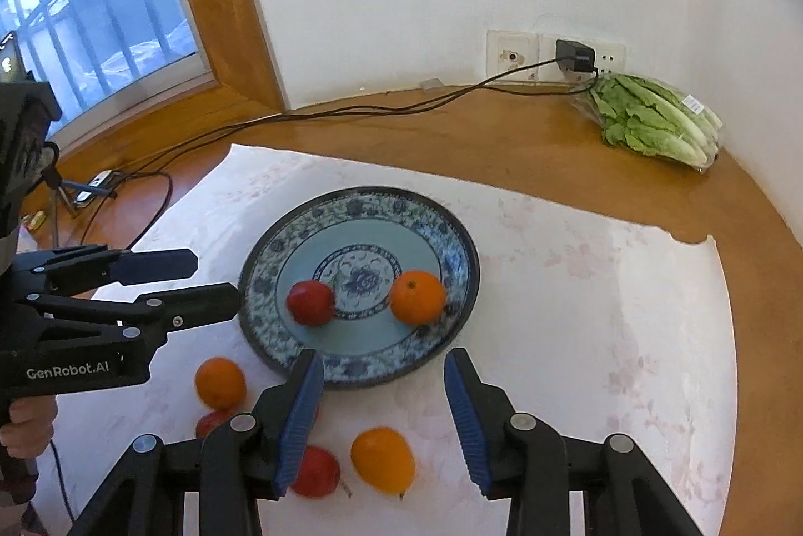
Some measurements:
If one arm comes in from the left edge of the photo and another from the right, which arm is nearer to the plugged charger, left or right? right
If the image were flipped top to bottom before planning, on which side, left or right, would the plugged charger appear? right
If the camera faces along -z, as in OpenGL, which would have the smaller z coordinate, the plugged charger or the oval orange fruit seen at 417,296? the plugged charger
Suppose scene points in front of the lens get negative z values. Which object's z is the minimum of the two, the plugged charger or the red apple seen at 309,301? the plugged charger
